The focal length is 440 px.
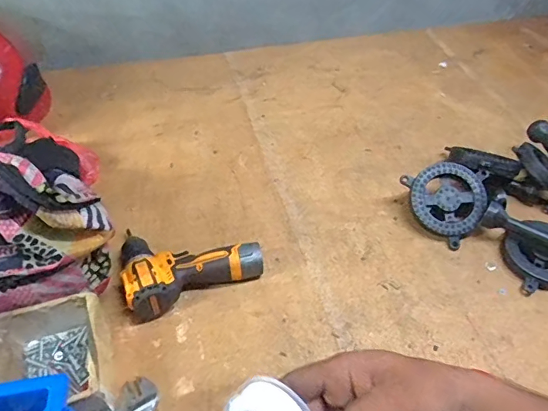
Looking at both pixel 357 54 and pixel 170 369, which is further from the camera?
pixel 357 54

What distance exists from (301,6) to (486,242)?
88.3 cm

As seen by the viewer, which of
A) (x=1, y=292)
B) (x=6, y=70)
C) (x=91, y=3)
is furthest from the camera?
(x=91, y=3)

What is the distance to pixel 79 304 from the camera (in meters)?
0.618

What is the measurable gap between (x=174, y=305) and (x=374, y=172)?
46.6 cm

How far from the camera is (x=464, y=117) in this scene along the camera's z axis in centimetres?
102.8

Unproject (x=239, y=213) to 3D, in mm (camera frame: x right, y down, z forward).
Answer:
(-63, 15, 824)

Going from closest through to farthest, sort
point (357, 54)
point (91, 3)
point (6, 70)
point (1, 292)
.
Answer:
point (1, 292) → point (6, 70) → point (91, 3) → point (357, 54)

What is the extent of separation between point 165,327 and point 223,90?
0.619 m

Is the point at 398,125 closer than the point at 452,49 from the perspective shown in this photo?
Yes

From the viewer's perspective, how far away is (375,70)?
115.1 centimetres

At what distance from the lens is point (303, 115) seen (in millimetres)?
1025

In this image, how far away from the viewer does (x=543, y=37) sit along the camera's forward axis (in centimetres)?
132.2

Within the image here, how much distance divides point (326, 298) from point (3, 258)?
1.445 feet

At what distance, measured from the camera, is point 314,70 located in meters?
1.175

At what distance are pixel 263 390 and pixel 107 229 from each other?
411 mm

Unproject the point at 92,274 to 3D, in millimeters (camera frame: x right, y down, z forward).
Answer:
(-251, 96, 640)

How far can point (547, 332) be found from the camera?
651 millimetres

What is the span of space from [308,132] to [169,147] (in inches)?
11.73

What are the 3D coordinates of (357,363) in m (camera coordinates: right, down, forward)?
(0.056, 0.105, 0.291)

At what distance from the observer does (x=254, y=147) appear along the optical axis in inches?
37.54

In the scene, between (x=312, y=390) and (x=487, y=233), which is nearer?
(x=312, y=390)

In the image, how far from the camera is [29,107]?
94.2cm
